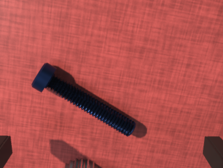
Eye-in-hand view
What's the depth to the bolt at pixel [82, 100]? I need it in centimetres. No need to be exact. about 15 cm
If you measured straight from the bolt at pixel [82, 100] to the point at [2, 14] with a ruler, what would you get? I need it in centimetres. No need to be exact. about 6 cm
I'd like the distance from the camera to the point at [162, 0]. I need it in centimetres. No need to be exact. about 14 cm
